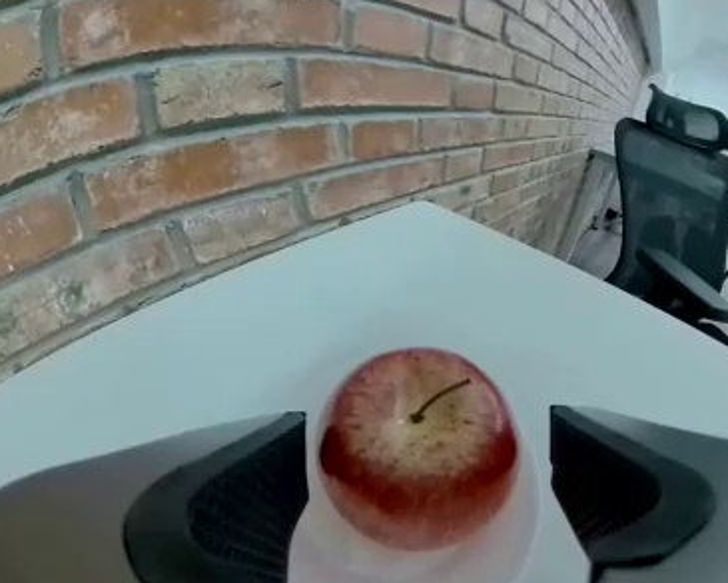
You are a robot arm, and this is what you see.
### Guess how far point (198, 96) is from the lens.
Its depth is about 201 mm.

### How far away does point (170, 246) sit from the point where this was shot?
Looks like 245 mm.

### depth of point (391, 380)
Close to 78 mm.

### Could you estimate how far point (216, 174) is from the camera?
Close to 242 mm.

### camera distance: point (511, 366) less than point (362, 2)?
yes

### Work out how far point (495, 102) is from the camera's viewpoint.
Somewhere near 426 mm.

